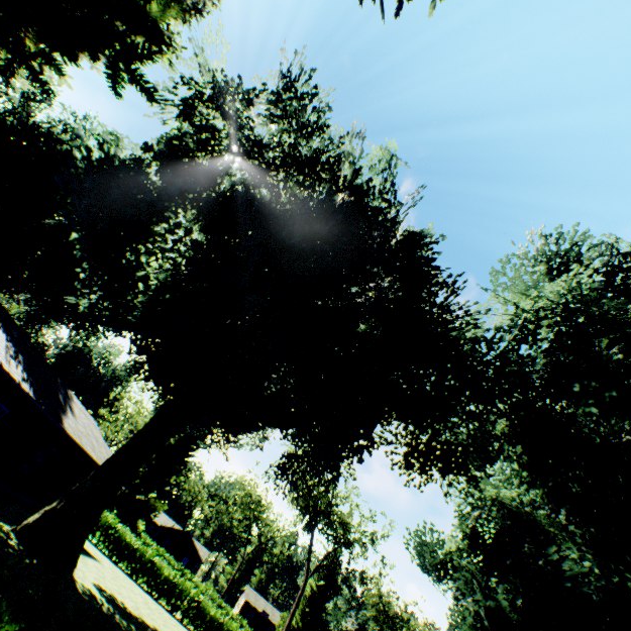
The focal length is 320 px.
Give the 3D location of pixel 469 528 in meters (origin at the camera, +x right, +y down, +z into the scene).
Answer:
(11.94, 16.43, 24.92)

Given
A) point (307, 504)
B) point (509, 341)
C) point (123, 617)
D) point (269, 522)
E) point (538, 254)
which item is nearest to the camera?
point (123, 617)

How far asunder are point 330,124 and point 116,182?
1379 centimetres

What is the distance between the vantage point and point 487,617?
21345mm

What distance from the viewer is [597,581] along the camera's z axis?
1547 cm

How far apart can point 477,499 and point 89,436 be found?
2886cm

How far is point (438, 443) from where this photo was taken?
17889mm

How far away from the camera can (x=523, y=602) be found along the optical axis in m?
20.8

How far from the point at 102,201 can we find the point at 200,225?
16.2 feet

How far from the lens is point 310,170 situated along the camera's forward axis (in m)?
19.9

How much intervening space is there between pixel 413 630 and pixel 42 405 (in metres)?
71.8

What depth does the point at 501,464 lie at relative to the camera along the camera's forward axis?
2243 centimetres

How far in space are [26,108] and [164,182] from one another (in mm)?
20305

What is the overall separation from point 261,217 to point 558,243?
20.9 metres

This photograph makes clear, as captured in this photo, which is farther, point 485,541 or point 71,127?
point 71,127

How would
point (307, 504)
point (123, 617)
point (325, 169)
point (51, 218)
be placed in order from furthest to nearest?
point (307, 504), point (51, 218), point (325, 169), point (123, 617)

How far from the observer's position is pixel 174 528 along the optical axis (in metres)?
66.6

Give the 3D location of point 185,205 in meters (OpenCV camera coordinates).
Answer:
(-6.16, -5.23, 15.32)

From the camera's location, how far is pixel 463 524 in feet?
86.9

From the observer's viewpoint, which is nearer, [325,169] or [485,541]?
[325,169]

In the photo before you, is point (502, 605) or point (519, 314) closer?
point (519, 314)

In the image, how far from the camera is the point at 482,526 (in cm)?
2435

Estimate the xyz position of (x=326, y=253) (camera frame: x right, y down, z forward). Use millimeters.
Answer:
(641, -3568, 18563)
